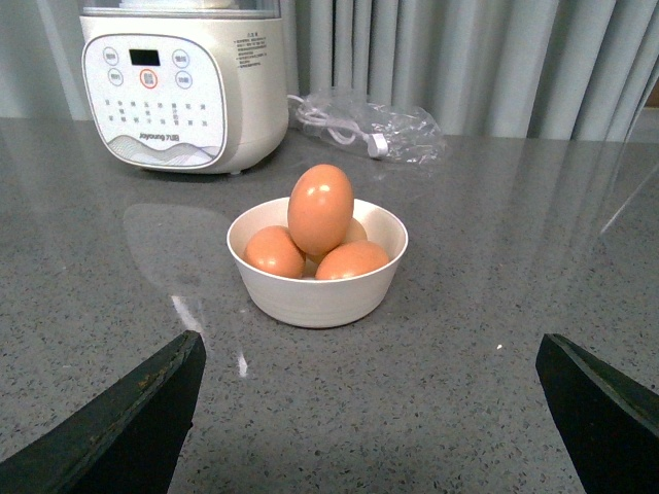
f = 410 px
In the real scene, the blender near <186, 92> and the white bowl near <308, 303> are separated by 28.4 centimetres, point to point.
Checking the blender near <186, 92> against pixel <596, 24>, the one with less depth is the blender near <186, 92>.
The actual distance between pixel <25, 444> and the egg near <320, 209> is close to 19.1 centimetres.
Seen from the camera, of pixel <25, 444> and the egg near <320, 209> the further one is the egg near <320, 209>.
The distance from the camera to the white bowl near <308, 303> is 23.7 centimetres.
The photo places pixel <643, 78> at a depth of 61.1 centimetres.
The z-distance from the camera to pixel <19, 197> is 43.6 centimetres.
